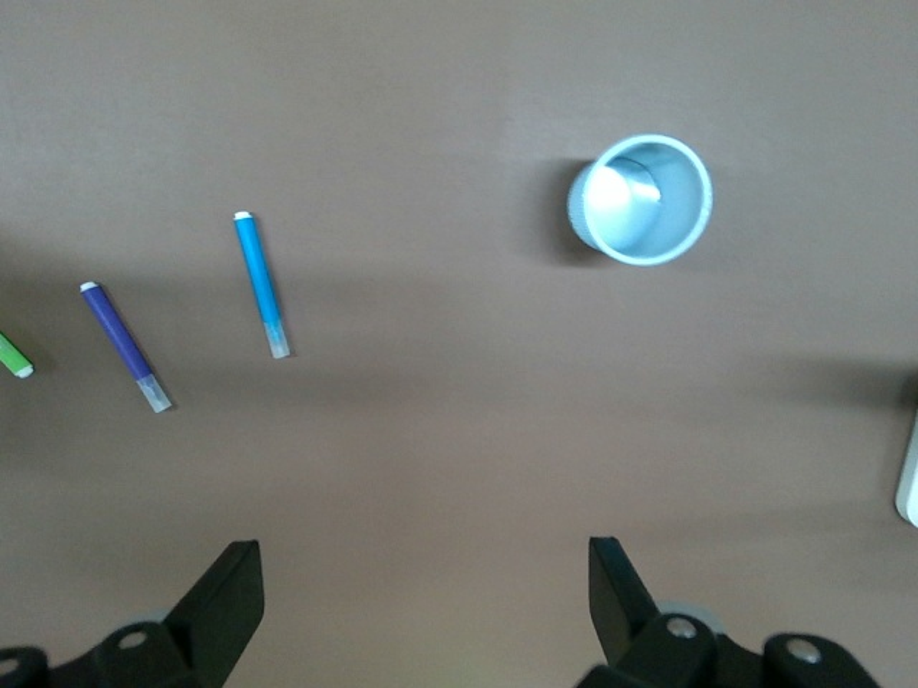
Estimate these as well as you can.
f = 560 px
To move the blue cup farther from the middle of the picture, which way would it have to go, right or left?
right

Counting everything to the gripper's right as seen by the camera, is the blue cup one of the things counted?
yes

